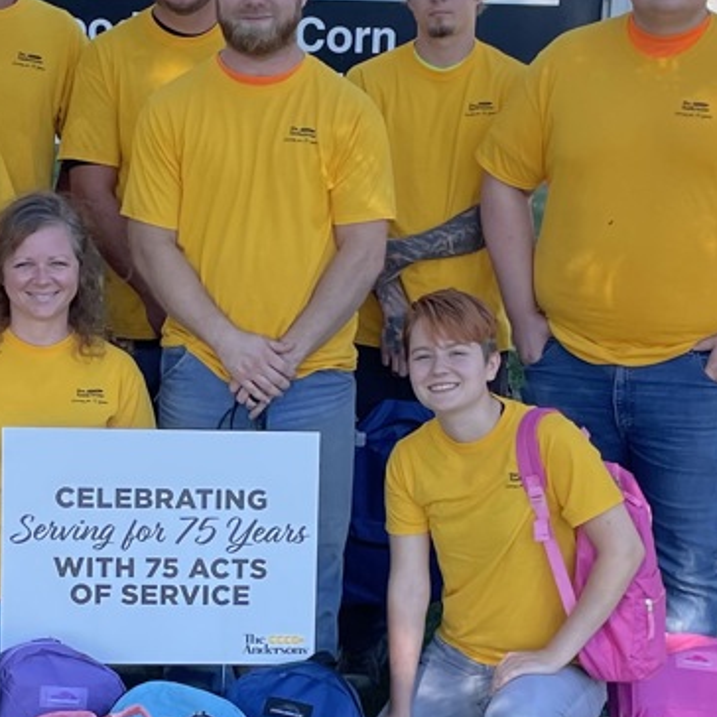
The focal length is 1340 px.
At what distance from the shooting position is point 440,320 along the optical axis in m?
3.36

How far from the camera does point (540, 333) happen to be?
3.73 m

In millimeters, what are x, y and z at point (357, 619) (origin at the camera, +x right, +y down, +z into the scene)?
(-5, 813, 4337)

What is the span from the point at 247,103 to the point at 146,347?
108 centimetres

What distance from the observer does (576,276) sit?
3583 millimetres

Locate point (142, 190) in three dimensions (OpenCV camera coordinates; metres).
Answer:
(-0.57, -0.44, 3.48)

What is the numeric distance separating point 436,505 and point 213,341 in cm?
72

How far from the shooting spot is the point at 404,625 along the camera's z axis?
357 cm

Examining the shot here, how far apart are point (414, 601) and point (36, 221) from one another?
1389mm

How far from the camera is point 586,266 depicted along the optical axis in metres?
3.55

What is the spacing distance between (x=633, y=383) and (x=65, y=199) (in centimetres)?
160

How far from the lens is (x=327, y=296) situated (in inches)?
138

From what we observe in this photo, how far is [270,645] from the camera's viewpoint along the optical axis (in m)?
3.66

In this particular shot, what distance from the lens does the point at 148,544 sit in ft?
11.7

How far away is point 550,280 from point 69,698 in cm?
163

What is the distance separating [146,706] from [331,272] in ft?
3.81

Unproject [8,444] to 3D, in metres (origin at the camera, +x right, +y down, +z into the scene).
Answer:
(-0.89, 0.21, 3.42)

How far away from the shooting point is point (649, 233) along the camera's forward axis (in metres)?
3.47
